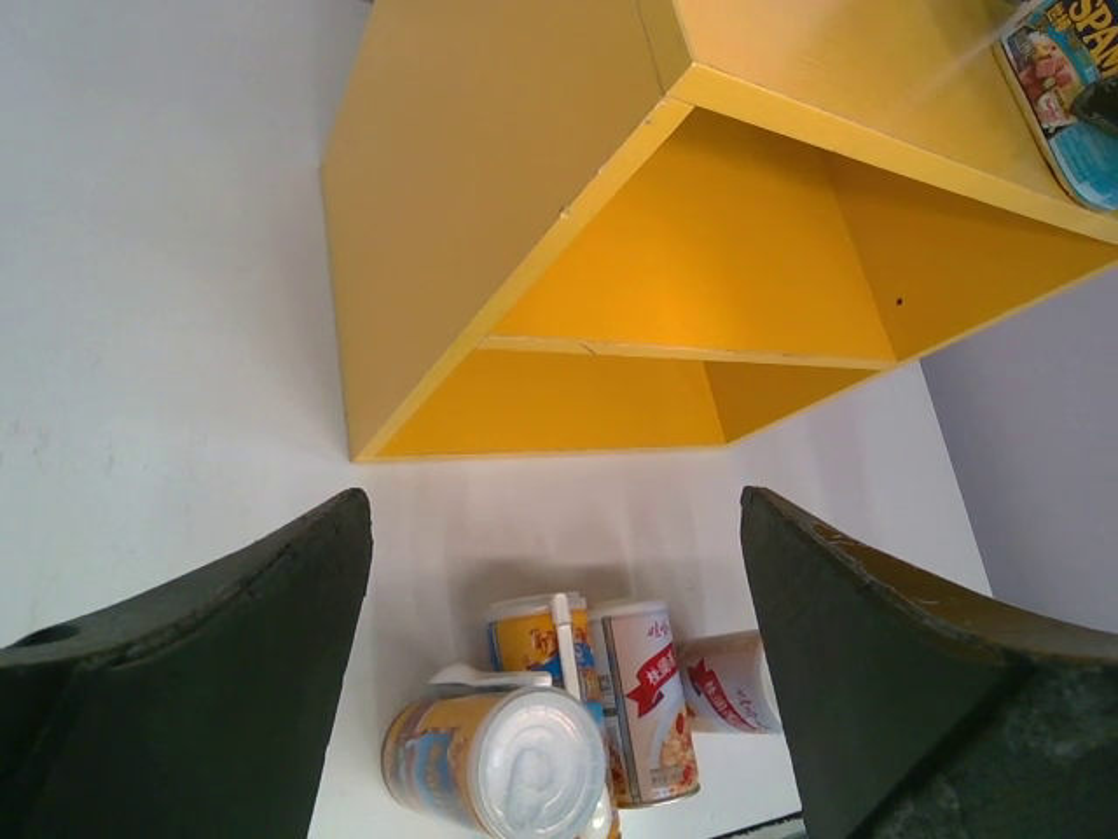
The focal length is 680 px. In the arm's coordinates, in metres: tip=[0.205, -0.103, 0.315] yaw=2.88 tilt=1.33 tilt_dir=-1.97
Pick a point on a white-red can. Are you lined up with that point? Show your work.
White-red can: at (654, 768)
Going straight down, the gripper lands at: (298, 643)
Gap right in the image ≈ 0.209 m
Gap up in the image ≈ -0.068 m
Image right, in the arm's axes = (cos(yaw), sin(yaw)) = (cos(2.88), sin(2.88)) = (-0.966, 0.259)
Image up, in the arm's axes = (-sin(yaw), cos(yaw)) = (-0.259, -0.966)
Move = gap right × image right + gap up × image up = 0.209 × (-0.966, 0.259) + (-0.068) × (-0.259, -0.966) = (-0.184, 0.120) m
Target = tip + move = (0.205, -0.103) + (-0.184, 0.120) = (0.021, 0.017) m
Length of the move = √((-0.184)² + 0.120²) = 0.220 m
Lined up (within 0.02 m)? 0.220 ≥ 0.02, so no
